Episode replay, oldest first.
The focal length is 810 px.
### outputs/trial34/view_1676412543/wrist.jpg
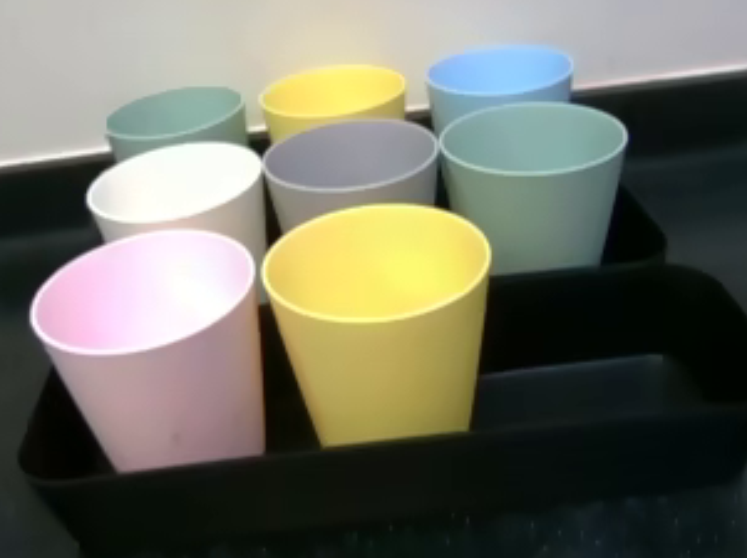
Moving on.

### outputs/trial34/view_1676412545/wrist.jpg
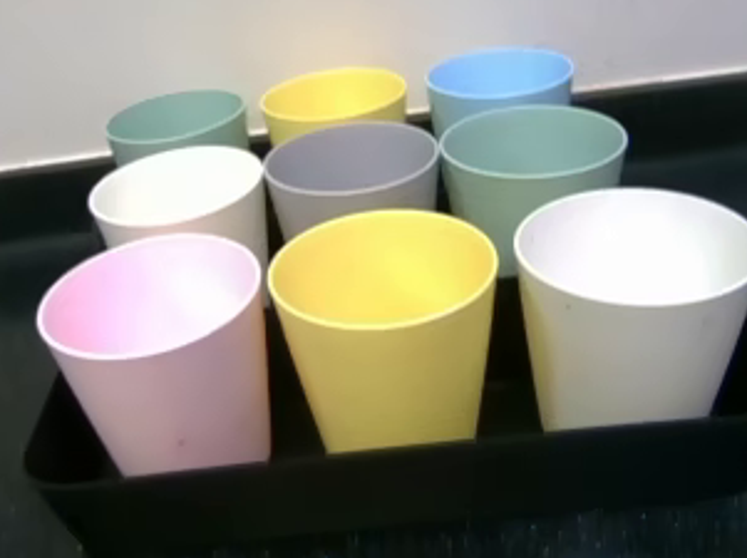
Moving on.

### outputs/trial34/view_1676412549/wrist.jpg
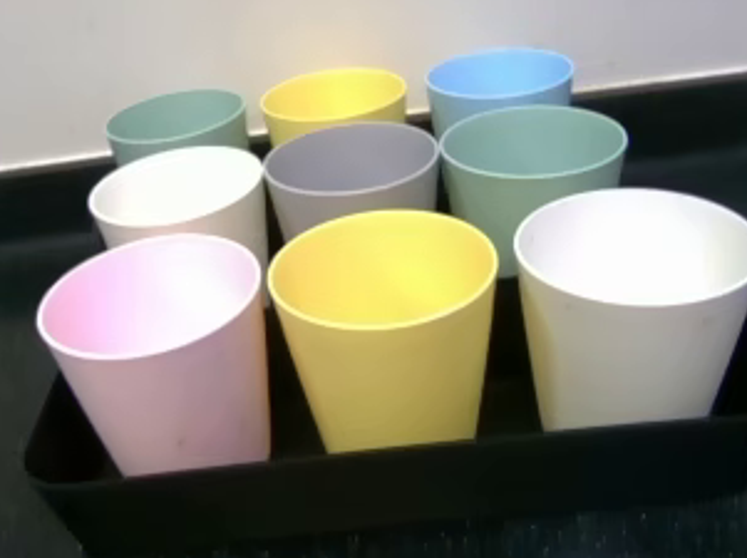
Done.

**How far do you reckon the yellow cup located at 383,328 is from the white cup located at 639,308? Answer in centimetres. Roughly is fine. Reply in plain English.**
Straight line: 7 cm.

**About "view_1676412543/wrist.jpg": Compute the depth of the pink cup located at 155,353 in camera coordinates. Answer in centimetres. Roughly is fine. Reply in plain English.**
Roughly 24 cm from the viewpoint.

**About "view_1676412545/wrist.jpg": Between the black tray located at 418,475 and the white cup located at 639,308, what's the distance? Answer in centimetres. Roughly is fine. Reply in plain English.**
It comes to 9 cm.

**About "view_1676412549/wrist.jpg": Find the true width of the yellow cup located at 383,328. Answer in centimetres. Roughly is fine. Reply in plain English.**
Best guess: 6 cm.

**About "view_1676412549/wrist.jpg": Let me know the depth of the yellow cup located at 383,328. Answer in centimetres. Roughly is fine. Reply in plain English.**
The yellow cup located at 383,328 sits about 24 cm away.

